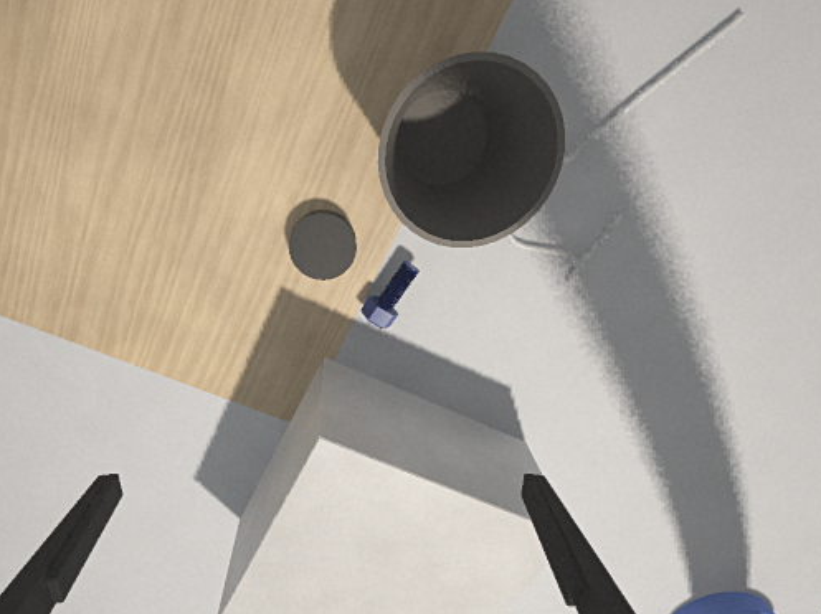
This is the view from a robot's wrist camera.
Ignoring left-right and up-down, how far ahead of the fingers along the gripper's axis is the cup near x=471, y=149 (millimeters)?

~213 millimeters

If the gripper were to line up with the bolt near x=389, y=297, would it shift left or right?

right

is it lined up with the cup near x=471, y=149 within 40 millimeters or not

nope

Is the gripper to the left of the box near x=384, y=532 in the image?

yep

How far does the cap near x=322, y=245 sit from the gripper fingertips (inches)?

~8.1 inches

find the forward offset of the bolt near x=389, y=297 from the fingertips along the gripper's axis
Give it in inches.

~8.0 inches

